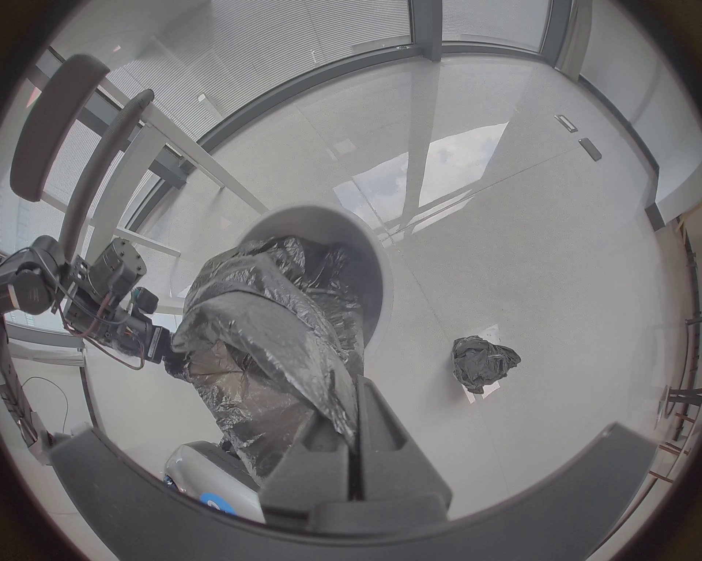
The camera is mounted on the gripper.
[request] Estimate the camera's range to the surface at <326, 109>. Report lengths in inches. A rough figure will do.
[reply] 24 in.
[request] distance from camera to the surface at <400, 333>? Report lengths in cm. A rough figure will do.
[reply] 39 cm.
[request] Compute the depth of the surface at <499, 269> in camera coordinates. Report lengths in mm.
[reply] 370 mm.
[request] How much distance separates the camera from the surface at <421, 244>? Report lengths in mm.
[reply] 421 mm.
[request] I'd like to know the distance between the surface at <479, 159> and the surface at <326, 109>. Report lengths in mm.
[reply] 603 mm.
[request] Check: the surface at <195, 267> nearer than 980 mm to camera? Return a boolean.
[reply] True
